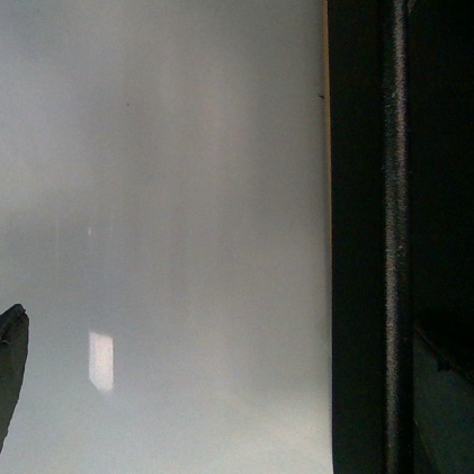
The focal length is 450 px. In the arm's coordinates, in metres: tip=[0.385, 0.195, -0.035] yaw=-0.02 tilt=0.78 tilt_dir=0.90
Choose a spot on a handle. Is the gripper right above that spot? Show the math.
Handle: pixel (395, 233)
Spot straight below the gripper: (53, 287)
Offset right in the picture ≈ 0.007 m
Offset up in the picture ≈ 0.019 m
Picture right, in the arm's axes = (cos(yaw), sin(yaw)) = (cos(-0.02), sin(-0.02)) = (1.000, -0.020)
Picture up, in the arm's axes = (-sin(yaw), cos(yaw)) = (0.020, 1.000)
Move = offset right × picture right + offset up × picture up = 0.007 × (1.000, -0.020) + 0.019 × (0.020, 1.000) = (0.007, 0.019) m
Goal = tip + move = (0.385, 0.195) + (0.007, 0.019) = (0.392, 0.214) m
Distance to move = √(0.007² + 0.019²) = 0.02025 m
Lined up (within 0.02 m)? 0.02025 ≥ 0.02, so no
